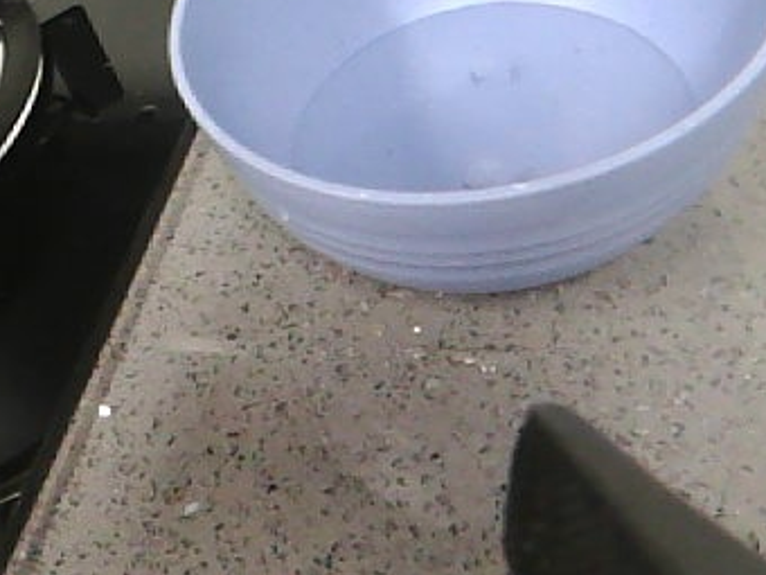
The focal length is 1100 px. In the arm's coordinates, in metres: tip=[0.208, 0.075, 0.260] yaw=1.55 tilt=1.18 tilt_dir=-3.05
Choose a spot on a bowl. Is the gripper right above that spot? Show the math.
Bowl: pixel (490, 50)
Spot straight below the gripper: below the image
Gap right in the image ≈ 0.044 m
Gap up in the image ≈ 0.204 m
Image right, in the arm's axes = (cos(yaw), sin(yaw)) = (cos(1.55), sin(1.55)) = (0.021, 1.000)
Image up, in the arm's axes = (-sin(yaw), cos(yaw)) = (-1.000, 0.021)
Move = gap right · image right + gap up · image up = 0.044 · (0.021, 1.000) + 0.204 · (-1.000, 0.021) = (-0.203, 0.048) m
Target = tip + move = (0.208, 0.075) + (-0.203, 0.048) = (0.005, 0.123) m
Length of the move = √((-0.203)² + 0.048²) = 0.209 m
Lined up (within 0.02 m)? 0.209 ≥ 0.02, so no
